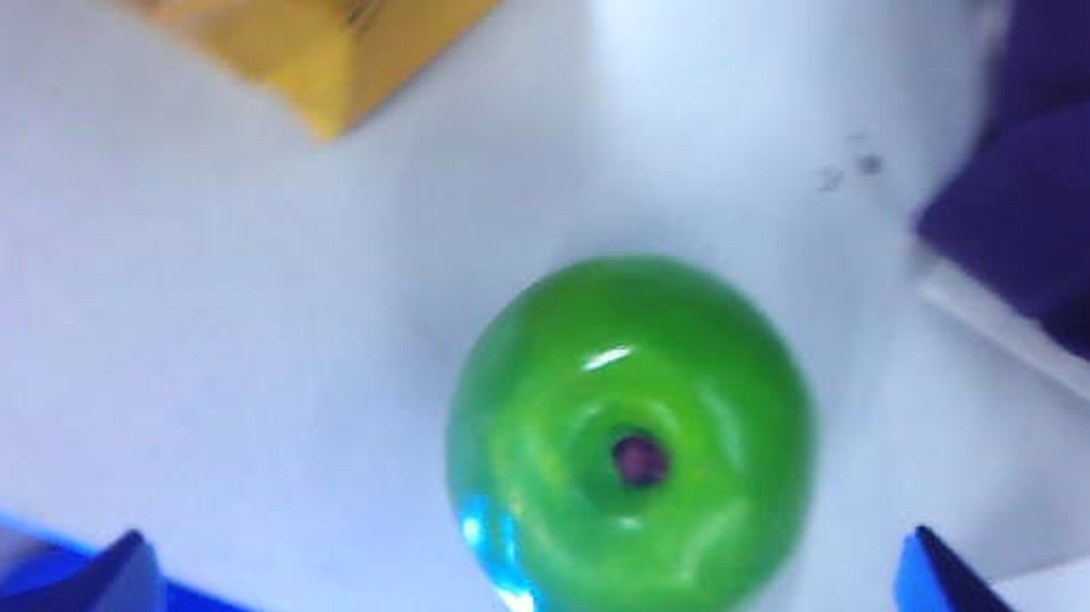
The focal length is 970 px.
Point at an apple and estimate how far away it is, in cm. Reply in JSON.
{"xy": [634, 453], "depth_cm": 18.3}
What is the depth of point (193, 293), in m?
0.256
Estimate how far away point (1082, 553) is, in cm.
24.0
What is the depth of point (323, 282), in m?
0.256
